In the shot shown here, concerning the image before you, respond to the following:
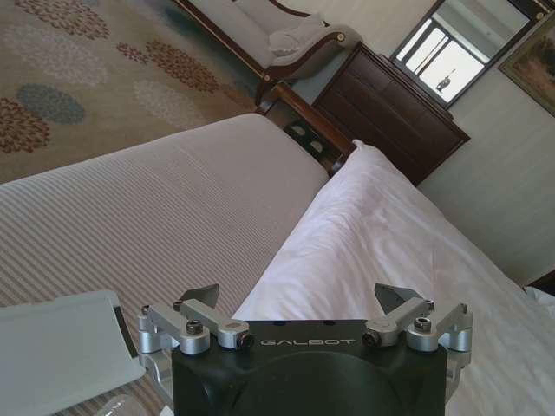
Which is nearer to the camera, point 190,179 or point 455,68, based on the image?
point 190,179

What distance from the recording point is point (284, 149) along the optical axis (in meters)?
1.391

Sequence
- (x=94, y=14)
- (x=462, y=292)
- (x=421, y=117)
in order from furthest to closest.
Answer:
(x=421, y=117) > (x=94, y=14) > (x=462, y=292)

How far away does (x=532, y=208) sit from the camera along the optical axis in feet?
10.232

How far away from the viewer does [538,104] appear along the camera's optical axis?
2834 mm

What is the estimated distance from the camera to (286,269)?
2.242 ft

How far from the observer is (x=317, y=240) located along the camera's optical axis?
2.557 feet

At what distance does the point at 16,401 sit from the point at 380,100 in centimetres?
289.4

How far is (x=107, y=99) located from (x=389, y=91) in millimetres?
2089

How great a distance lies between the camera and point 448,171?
3.249 metres

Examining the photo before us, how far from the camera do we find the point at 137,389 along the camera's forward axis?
0.469m

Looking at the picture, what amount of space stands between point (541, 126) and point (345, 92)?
1690mm

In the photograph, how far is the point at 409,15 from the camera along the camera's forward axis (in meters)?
2.910

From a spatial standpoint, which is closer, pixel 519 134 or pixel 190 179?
pixel 190 179

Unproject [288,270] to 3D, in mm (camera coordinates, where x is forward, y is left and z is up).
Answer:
(674, -17, -113)

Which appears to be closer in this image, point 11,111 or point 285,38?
point 11,111

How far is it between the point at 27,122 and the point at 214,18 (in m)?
1.966

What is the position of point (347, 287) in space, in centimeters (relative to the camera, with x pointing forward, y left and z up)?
(65.5, -12.9, -14.2)

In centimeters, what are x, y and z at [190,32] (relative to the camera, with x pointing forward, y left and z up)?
(311.7, 82.3, 166.4)

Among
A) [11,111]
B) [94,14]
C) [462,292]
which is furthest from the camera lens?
[94,14]

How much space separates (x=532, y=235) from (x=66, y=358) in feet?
12.544

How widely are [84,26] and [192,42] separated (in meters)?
1.086

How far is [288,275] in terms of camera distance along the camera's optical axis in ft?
2.153
